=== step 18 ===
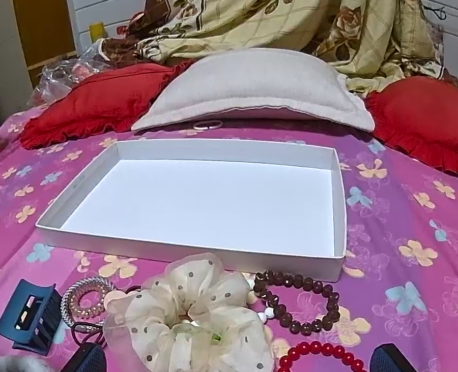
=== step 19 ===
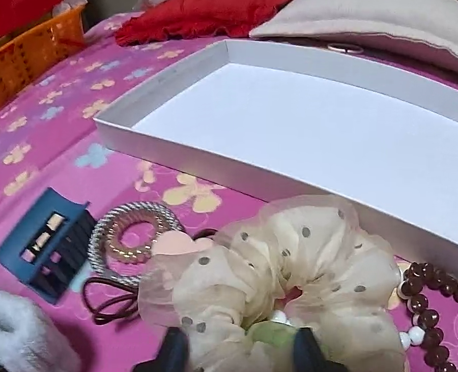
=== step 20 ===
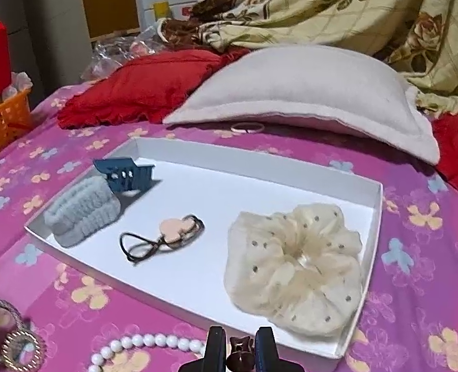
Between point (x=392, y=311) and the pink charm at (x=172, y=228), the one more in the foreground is point (x=392, y=311).
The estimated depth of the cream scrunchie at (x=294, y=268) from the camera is 223 millimeters.
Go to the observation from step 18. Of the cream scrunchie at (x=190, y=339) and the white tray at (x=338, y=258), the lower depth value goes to the cream scrunchie.
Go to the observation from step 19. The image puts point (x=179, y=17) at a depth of 531 millimeters.
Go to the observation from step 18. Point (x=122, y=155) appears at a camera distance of 490 millimeters.
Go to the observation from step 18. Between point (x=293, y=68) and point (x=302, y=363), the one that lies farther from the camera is point (x=293, y=68).
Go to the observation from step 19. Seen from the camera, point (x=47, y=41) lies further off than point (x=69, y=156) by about 234 millimeters.
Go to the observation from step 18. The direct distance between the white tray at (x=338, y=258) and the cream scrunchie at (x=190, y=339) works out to 136 millimeters.
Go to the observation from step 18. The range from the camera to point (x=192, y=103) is 557 millimeters.
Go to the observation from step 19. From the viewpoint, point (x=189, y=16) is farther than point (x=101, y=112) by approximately 263 millimeters.
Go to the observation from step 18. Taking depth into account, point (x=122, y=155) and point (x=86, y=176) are 85 millimeters apart.
